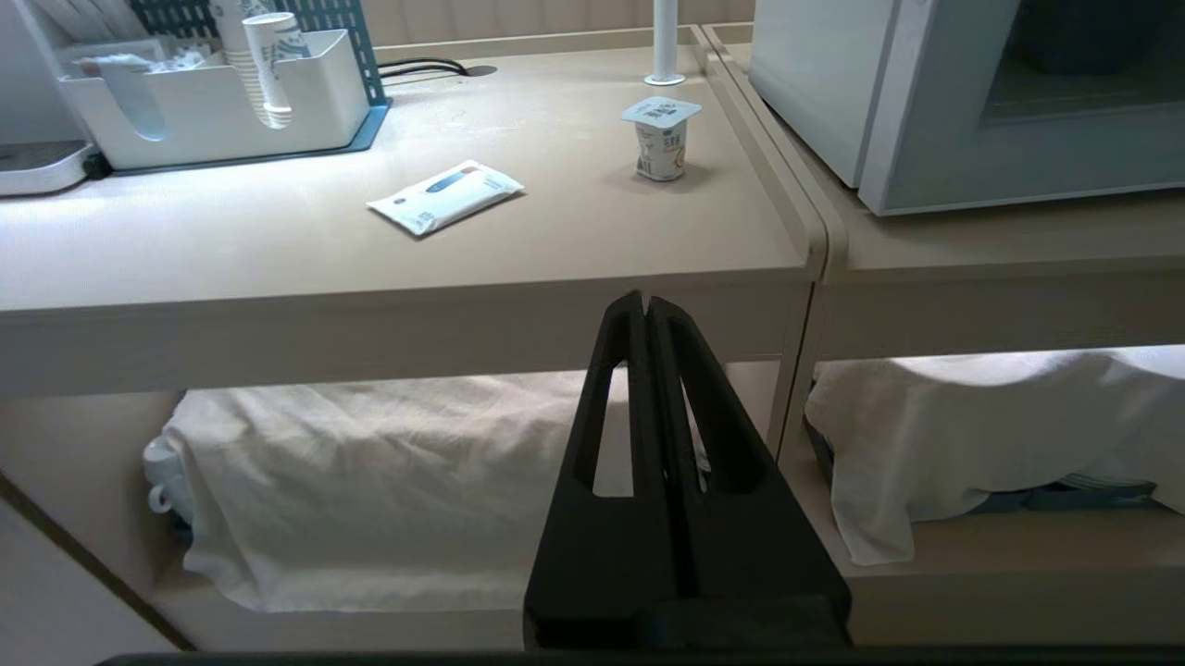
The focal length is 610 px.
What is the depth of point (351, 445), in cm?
78.9
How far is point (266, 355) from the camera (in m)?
0.516
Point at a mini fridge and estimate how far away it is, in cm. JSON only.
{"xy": [962, 92], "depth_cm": 43.3}
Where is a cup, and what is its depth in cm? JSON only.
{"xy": [659, 139], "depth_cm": 56.4}
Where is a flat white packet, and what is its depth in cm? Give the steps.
Position in the image: (445, 195)
Edge pixels: (391, 221), (504, 173)
Size in pixels = √((504 - 391)² + (221 - 173)²) = 123 px
Physical size ≈ 12.3 cm
Depth = focal length × physical size / size in pixels = 610 × 12.3 / 123 = 61.0 cm
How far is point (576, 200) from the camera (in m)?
0.571
